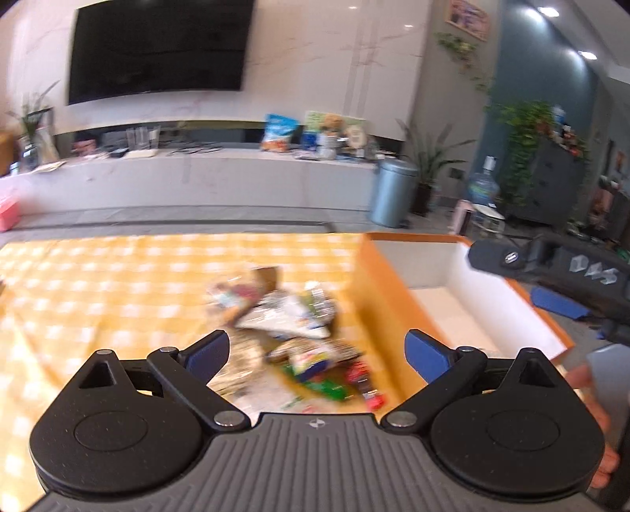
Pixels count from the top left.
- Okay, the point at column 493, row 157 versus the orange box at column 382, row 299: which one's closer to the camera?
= orange box at column 382, row 299
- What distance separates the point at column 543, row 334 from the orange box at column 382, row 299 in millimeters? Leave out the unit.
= 254
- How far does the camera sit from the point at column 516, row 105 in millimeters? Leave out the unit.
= 1781
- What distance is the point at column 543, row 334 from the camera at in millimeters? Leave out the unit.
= 322
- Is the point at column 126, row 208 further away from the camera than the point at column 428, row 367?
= yes
